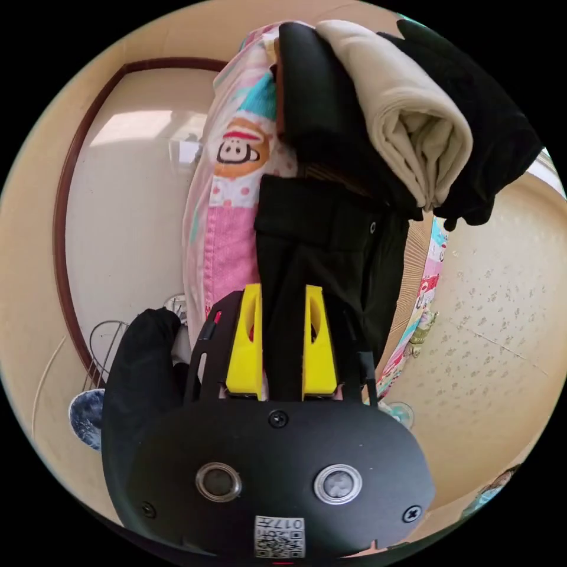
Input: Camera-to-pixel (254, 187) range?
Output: 147mm
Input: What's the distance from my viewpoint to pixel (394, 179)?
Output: 161mm
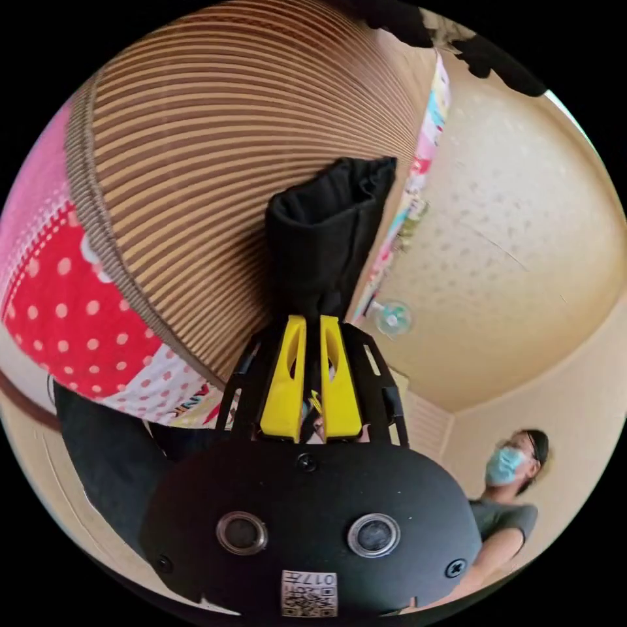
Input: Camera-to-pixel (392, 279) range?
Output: 1561mm
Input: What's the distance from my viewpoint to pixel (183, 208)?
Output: 78mm
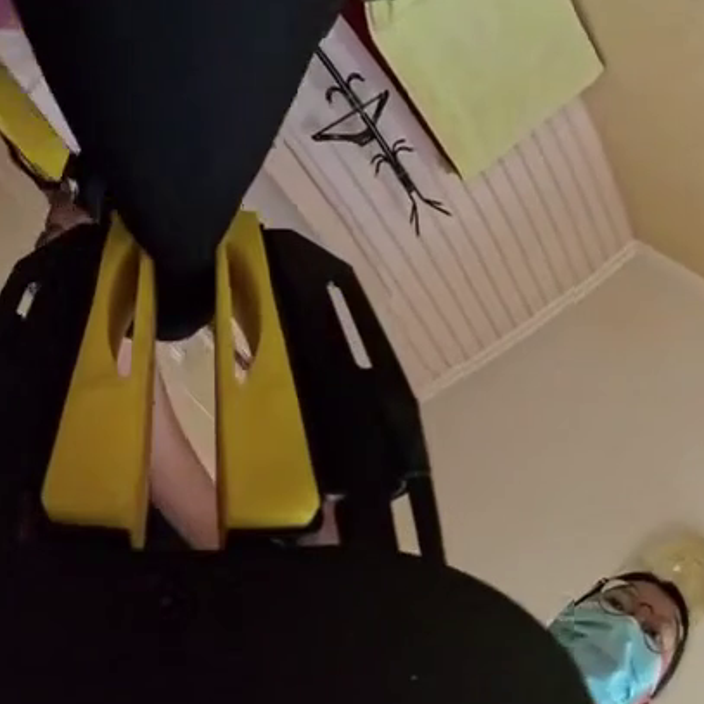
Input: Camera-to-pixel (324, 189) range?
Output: 2146mm
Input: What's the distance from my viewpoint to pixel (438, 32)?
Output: 1679mm
